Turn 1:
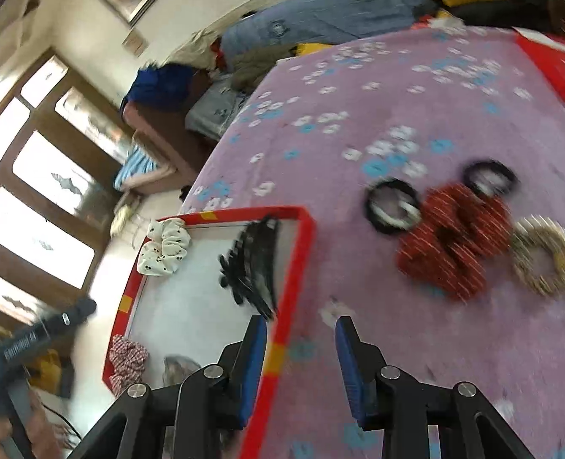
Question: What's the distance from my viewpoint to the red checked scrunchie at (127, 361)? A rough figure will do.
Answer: 25cm

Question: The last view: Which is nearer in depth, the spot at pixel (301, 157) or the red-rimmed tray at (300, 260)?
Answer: The red-rimmed tray at (300, 260)

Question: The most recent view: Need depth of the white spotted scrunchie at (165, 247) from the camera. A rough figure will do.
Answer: 32cm

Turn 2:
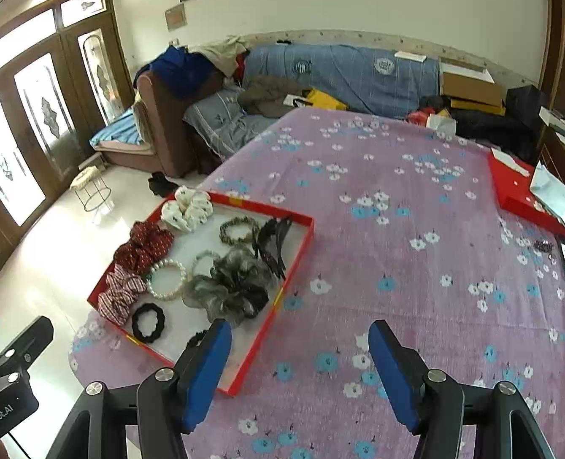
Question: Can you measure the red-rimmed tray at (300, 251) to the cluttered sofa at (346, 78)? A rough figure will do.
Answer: 158cm

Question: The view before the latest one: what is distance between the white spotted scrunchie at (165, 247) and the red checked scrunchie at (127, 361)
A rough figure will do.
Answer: 16cm

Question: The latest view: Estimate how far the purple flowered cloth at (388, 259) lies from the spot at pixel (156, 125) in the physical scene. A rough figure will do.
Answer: 185cm

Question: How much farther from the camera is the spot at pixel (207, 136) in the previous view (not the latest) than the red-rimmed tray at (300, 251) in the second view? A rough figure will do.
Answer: 139cm

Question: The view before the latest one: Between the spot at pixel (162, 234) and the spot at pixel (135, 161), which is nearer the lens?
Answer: The spot at pixel (162, 234)

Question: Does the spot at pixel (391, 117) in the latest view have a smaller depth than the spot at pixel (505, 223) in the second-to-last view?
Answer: No

